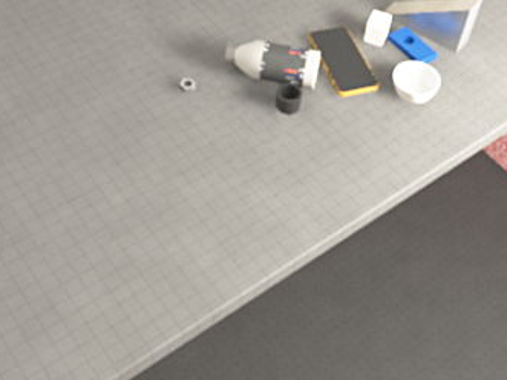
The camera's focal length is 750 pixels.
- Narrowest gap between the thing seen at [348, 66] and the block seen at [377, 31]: 0.7 inches
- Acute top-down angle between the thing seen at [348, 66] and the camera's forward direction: 21°
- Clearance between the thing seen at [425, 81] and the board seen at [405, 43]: 0.9 inches
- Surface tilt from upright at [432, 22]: 0°
